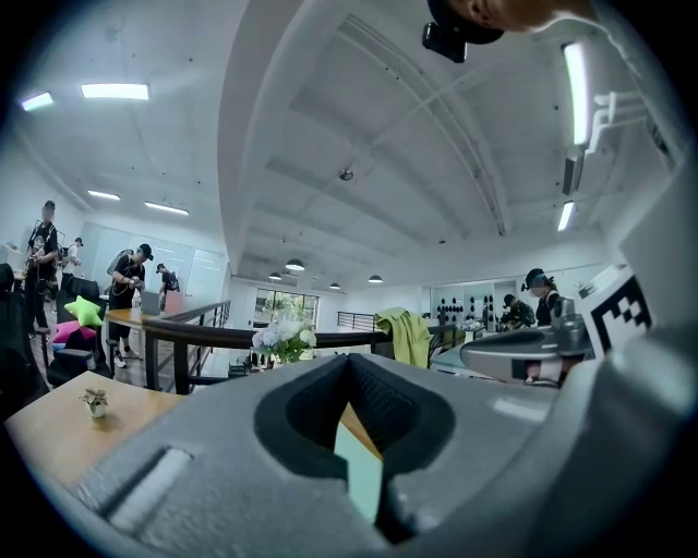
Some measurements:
Pixel (268, 210) sits 3.87 m from the camera.
In this image, the depth of pixel (386, 221) is roughly 4.25 m.
From the lens, pixel (459, 307) is about 5.68 m away.
Looking through the camera, pixel (293, 210) is about 3.94 m away.
In the real scene, pixel (482, 157) and pixel (459, 307) are separated by 5.56 m, point to point.
In this image, the depth of pixel (482, 157) is roughly 1.72 m.
The distance between the camera and pixel (488, 239) comes out to 4.28 m.
